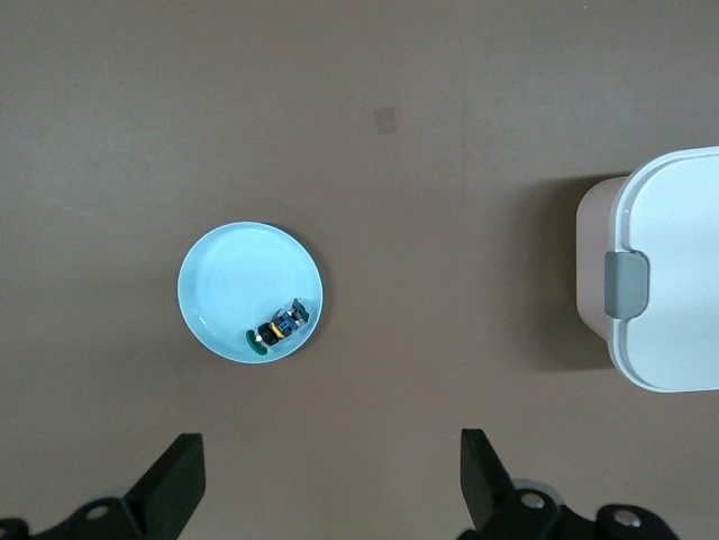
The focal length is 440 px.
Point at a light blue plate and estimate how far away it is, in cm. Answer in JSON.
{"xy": [245, 269], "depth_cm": 56.3}
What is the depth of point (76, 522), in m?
0.100
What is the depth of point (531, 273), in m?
0.566
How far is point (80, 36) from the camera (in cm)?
51.8
